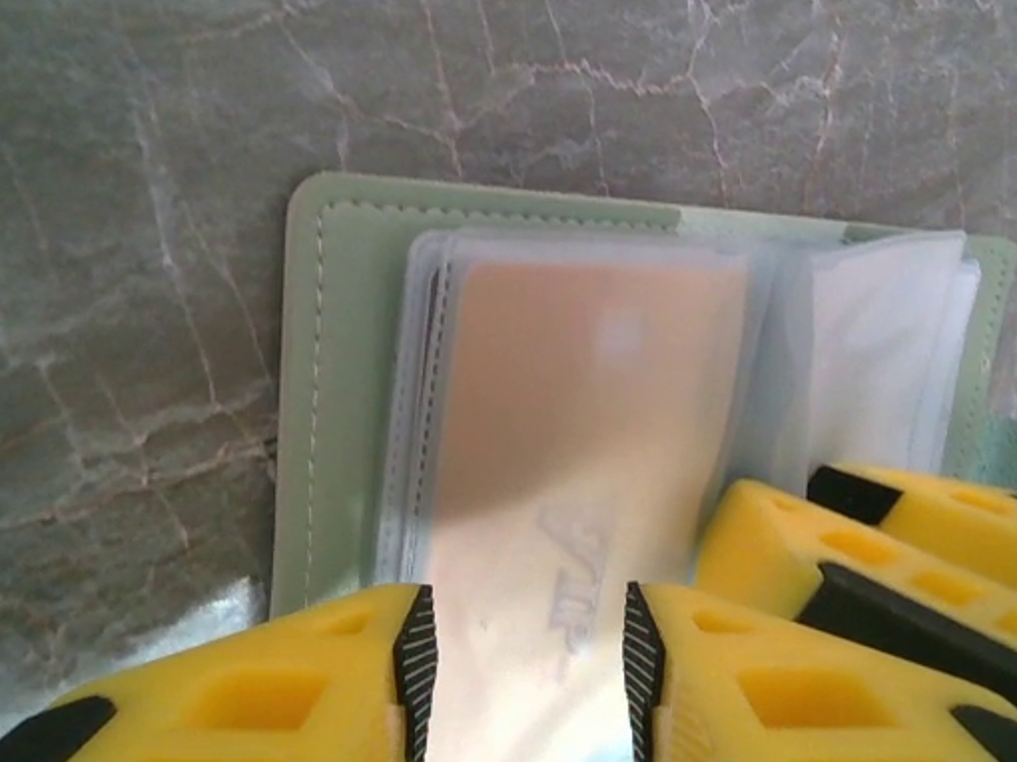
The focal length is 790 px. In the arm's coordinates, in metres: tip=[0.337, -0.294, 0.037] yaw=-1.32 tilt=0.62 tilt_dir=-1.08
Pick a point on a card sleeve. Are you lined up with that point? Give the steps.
Card sleeve: at (413, 449)
Where the gripper would land if lowered straight down: (461, 556)
Offset right in the image ≈ -0.005 m
Offset up in the image ≈ 0.017 m
Image right, in the arm's axes = (cos(yaw), sin(yaw)) = (cos(-1.32), sin(-1.32)) = (0.248, -0.969)
Image up, in the arm's axes = (-sin(yaw), cos(yaw)) = (0.969, 0.248)
Move = offset right × image right + offset up × image up = -0.005 × (0.248, -0.969) + 0.017 × (0.969, 0.248) = (0.015, 0.009) m
New position = tip + move = (0.337, -0.294) + (0.015, 0.009) = (0.352, -0.285) m
Length of the move = √(0.015² + 0.009²) = 0.017 m
Lined up (within 0.02 m)? 0.017 < 0.02, so yes
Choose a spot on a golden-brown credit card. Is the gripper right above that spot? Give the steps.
Golden-brown credit card: at (589, 389)
Where the gripper would land if lowered straight down: (461, 556)
Offset right in the image ≈ 0.021 m
Offset up in the image ≈ 0.019 m
Image right, in the arm's axes = (cos(yaw), sin(yaw)) = (cos(-1.32), sin(-1.32)) = (0.248, -0.969)
Image up, in the arm's axes = (-sin(yaw), cos(yaw)) = (0.969, 0.248)
Move = offset right × image right + offset up × image up = 0.021 × (0.248, -0.969) + 0.019 × (0.969, 0.248) = (0.024, -0.016) m
New position = tip + move = (0.337, -0.294) + (0.024, -0.016) = (0.361, -0.310) m
Length of the move = √(0.024² + (-0.016)²) = 0.029 m
Lined up (within 0.02 m)? 0.029 ≥ 0.02, so no
